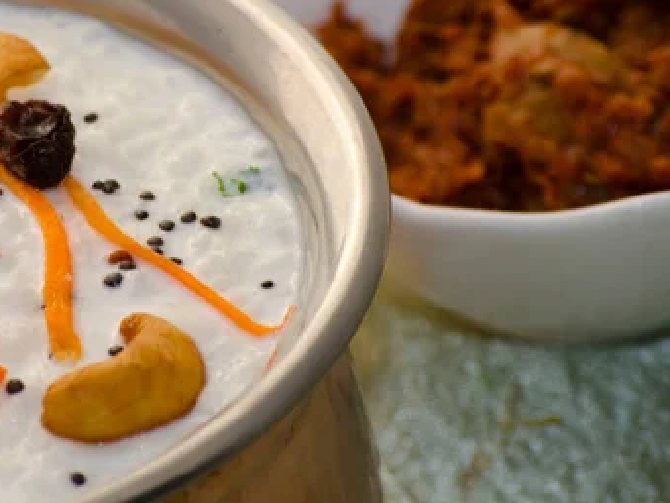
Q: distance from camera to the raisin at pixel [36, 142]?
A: about 28.2cm
